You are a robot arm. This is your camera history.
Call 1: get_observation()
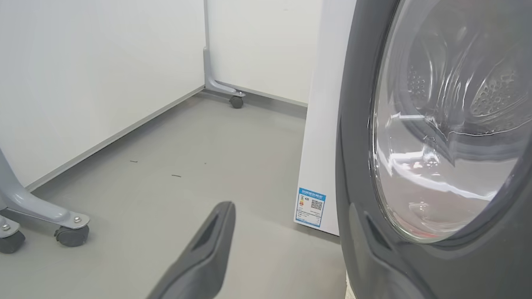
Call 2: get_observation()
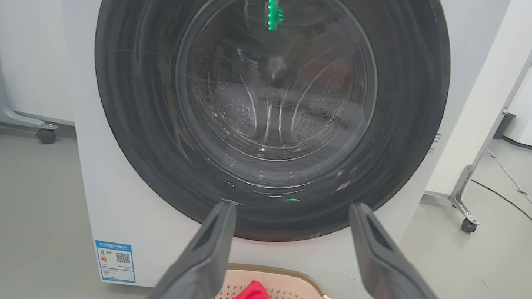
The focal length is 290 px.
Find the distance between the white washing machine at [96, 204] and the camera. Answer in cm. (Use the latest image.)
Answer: 46.3 centimeters
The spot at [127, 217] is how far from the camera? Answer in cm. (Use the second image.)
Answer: 47.3 centimeters
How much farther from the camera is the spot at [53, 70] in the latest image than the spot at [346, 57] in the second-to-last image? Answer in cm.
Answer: 57.3 centimeters
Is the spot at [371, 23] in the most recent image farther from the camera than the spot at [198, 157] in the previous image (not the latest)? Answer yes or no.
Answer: no
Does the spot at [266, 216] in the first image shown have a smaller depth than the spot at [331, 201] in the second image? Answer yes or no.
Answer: no
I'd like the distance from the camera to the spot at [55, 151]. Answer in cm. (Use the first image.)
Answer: 77.4 centimeters
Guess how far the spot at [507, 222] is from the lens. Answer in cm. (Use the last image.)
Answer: 100.5 centimeters
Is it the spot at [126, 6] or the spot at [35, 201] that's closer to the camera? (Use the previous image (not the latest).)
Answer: the spot at [35, 201]
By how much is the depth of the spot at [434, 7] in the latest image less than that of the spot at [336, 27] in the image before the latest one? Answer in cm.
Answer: 13.1 centimeters
